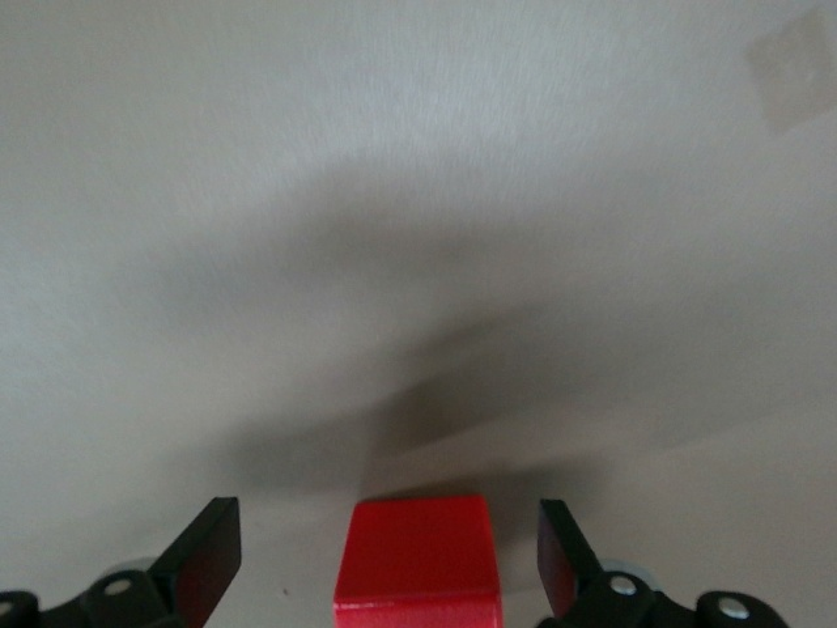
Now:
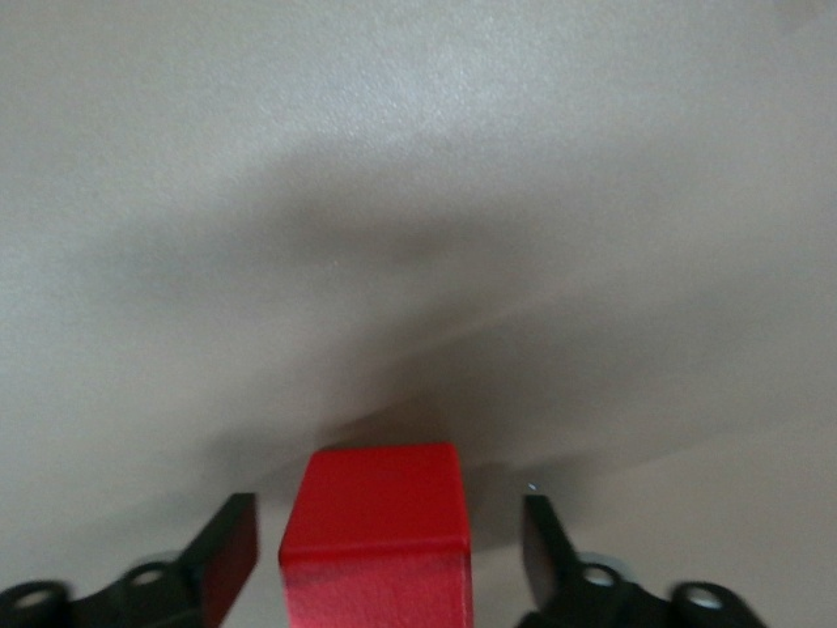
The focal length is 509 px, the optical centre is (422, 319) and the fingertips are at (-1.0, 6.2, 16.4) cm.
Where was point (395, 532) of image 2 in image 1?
[435, 584]
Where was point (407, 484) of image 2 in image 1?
[442, 536]
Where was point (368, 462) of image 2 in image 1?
[406, 512]
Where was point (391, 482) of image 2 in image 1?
[428, 533]
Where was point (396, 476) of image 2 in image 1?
[433, 528]
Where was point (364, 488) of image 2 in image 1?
[404, 540]
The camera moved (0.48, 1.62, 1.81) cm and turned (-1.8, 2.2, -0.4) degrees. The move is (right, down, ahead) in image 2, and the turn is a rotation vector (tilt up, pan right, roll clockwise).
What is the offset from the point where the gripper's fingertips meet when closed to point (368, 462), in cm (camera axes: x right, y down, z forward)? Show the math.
In image 1: (406, 512)
Lens distortion: small
Without the rotation = (406, 512) rotated by (1.8, -2.2, 0.4) degrees = (385, 494)
Disparity in y = 494 - 462 = 32 px
Pixels from centre = 494 - 319 = 175 px
Depth = (focal length × move down - pixels from centre × move ahead) / disparity = (509 × 1.62 - 175 × 1.81) / 32 = (824.58 - 316.75) / 32 = 507.83 / 32 = 15.9 cm
Right of the camera = (x - centre x) × depth / focal length = (368 - 422) × 15.9 / 509 = -1.7 cm
Down from the camera = (y - centre y) × depth / focal length = (462 - 319) × 15.9 / 509 = 4.5 cm
Offset = (right, down, depth) - fingertips = (-1.7, 4.5, 15.9) - (-1.0, 6.2, 16.4) = (-0.7, -1.7, -0.5) cm
Between the fingers? maybe
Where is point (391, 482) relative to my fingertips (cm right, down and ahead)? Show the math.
In image 1: (428, 533)
Lens distortion: small
Without the rotation = (428, 533) rotated by (1.8, -2.2, 0.4) degrees = (407, 514)
Disparity in y = 514 - 482 = 32 px
Pixels from centre = 514 - 319 = 195 px
Depth = (focal length × move down - pixels from centre × move ahead) / disparity = (509 × 1.62 - 195 × 1.81) / 32 = (824.58 - 352.95) / 32 = 471.63 / 32 = 14.7 cm
Right of the camera = (x - centre x) × depth / focal length = (391 - 422) × 14.7 / 509 = -0.9 cm
Down from the camera = (y - centre y) × depth / focal length = (482 - 319) × 14.7 / 509 = 4.7 cm
Offset = (right, down, depth) - fingertips = (-0.9, 4.7, 14.7) - (-1.0, 6.2, 16.4) = (0.1, -1.5, -1.7) cm
Between the fingers? maybe
